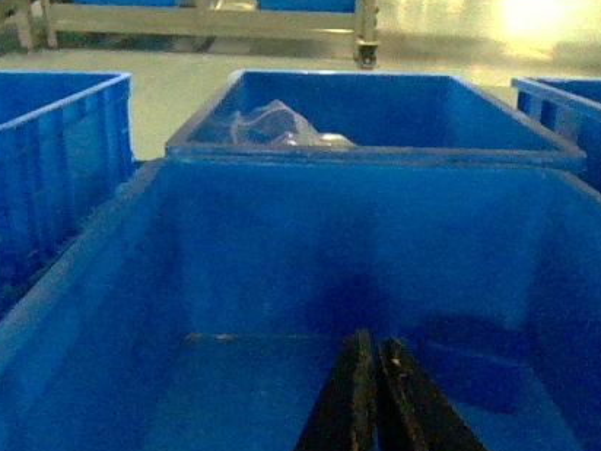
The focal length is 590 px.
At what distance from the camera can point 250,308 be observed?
0.49 metres

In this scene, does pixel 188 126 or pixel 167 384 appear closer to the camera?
pixel 167 384

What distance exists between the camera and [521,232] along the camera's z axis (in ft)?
1.50

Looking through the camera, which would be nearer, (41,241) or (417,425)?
(417,425)

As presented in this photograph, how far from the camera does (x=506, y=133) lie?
2.071 feet

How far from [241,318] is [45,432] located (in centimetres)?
26.2

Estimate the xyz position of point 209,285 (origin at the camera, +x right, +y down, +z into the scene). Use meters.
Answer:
(-0.075, 0.049, 0.487)

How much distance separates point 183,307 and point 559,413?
294mm

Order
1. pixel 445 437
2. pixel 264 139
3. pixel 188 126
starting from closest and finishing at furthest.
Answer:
pixel 445 437 < pixel 188 126 < pixel 264 139

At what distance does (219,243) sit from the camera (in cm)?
47.5

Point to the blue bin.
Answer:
(75,304)

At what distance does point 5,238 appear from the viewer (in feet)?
1.79

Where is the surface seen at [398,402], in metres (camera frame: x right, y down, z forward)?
(0.014, 0.024, 0.081)

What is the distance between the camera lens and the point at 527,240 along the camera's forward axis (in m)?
0.46

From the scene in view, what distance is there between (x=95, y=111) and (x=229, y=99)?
7.12 inches

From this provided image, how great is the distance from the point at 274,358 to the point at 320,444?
40.8 cm

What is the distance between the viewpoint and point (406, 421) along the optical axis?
0.08m

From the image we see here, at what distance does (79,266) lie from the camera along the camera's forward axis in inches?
11.04
